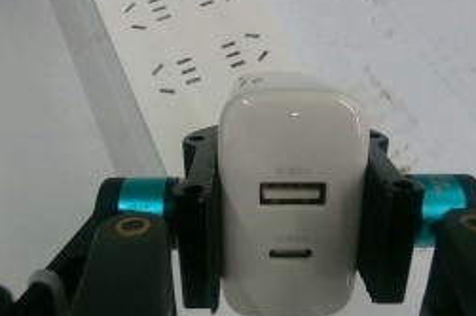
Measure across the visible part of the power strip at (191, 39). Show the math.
Physical size ≈ 8.5 cm
Edge pixels: (124, 67), (268, 7)
Apparent size = √((268 − 124)² + (67 − 7)²) = 156 px
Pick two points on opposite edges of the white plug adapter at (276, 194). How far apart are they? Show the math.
Physical size ≈ 3.2 cm
Edge pixels: (222, 194), (361, 194)
Apparent size = 361 − 222 = 139 px
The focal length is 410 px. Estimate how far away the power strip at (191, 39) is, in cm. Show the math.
Depth = focal length × physical size ÷ apparent size = 410 × 8.5 ÷ 156 = 22.3 cm
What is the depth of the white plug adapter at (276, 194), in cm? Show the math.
Depth = focal length × physical size ÷ apparent size = 410 × 3.2 ÷ 139 = 9.4 cm
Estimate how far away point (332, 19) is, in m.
0.264
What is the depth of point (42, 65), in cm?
24.3
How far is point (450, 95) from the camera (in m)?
0.253
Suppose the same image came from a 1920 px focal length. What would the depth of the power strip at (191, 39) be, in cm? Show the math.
Depth = focal length × physical size ÷ apparent size = 1920 × 8.5 ÷ 156 = 104.6 cm
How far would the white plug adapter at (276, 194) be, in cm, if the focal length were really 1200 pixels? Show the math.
Depth = focal length × physical size ÷ apparent size = 1200 × 3.2 ÷ 139 = 27.6 cm
